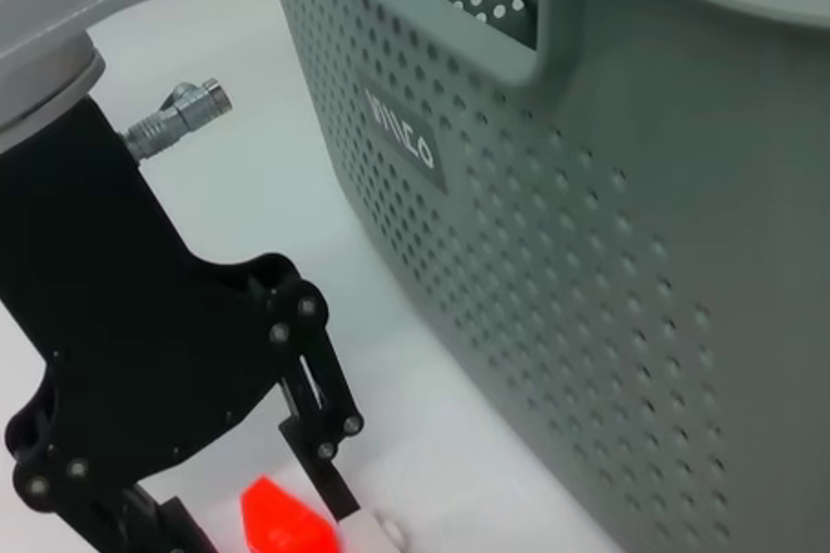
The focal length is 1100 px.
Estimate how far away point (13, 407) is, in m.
0.411
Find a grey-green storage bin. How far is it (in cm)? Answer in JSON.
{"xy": [674, 223], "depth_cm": 19.7}
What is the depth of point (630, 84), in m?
0.188
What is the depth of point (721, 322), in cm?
19.8
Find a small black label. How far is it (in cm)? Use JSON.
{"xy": [405, 128], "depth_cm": 30.6}
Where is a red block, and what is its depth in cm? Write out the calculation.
Pixel: (292, 539)
Endpoints: (245, 526), (331, 526)
Apparent size = 331 - 245 = 86 px
Actual size ≈ 2.6 cm
Distance = focal length × actual size / apparent size = 1100 × 2.6 / 86 = 33.3 cm
